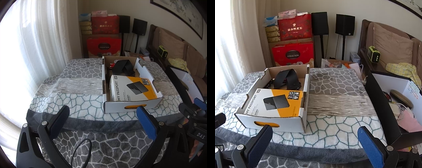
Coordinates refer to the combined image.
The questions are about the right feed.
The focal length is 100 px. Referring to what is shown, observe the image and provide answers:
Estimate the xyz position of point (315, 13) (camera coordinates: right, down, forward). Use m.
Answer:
(-0.020, -0.600, 0.720)

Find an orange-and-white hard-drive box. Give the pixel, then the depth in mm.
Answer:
[277,101], 221 mm

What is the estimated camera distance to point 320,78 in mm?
424

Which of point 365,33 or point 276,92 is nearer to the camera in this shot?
point 276,92

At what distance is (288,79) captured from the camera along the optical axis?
0.347m

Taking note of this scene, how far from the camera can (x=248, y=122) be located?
201 mm

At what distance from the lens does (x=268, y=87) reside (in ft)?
1.142

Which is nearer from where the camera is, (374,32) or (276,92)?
(276,92)

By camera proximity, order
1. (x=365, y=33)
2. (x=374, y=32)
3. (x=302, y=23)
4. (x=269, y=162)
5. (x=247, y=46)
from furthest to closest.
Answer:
1. (x=365, y=33)
2. (x=374, y=32)
3. (x=302, y=23)
4. (x=247, y=46)
5. (x=269, y=162)

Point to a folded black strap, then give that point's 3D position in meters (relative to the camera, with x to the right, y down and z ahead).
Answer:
(287, 78), at (-0.105, -0.020, 0.347)

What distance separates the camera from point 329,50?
3.809 ft

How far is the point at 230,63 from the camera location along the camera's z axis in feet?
1.419

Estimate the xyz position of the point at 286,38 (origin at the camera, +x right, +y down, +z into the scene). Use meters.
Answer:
(-0.258, -0.388, 0.778)

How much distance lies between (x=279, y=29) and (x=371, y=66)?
0.768 m

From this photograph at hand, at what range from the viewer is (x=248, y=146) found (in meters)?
0.057

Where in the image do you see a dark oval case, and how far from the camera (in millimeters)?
[401, 97], 401 millimeters

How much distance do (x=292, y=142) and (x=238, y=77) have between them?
0.569 metres

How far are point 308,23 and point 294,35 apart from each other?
0.512 feet

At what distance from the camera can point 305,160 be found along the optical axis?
0.560 ft

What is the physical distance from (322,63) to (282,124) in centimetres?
69.9

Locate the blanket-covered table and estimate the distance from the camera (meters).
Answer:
(339, 101), 0.309 meters
